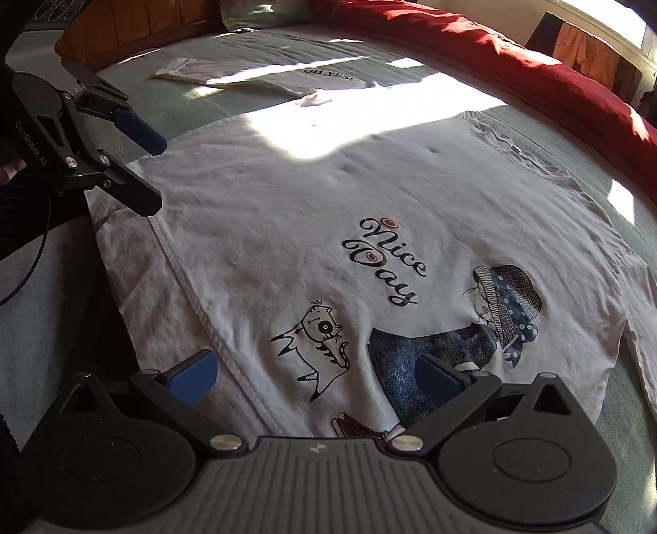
(1) Tell me which of pixel (486, 277) and pixel (480, 452) sits nearer to the lens.
Solution: pixel (480, 452)
(2) How much is the distance from pixel (513, 123) to pixel (328, 178), in cm? Number only.
Solution: 42.1
(3) Which is nearer to us in this shot, pixel (413, 197) or pixel (513, 123)?
Solution: pixel (413, 197)
(4) Of pixel (396, 186) and pixel (108, 68), which sits deeper in the scene?
Solution: pixel (108, 68)
(5) How far is pixel (328, 178) from me, looking through this camera, in cm? Number only.
Solution: 26.8
(6) In the actual world, pixel (480, 452) is how far from pixel (486, 277), in cm? Number only.
Solution: 19.1
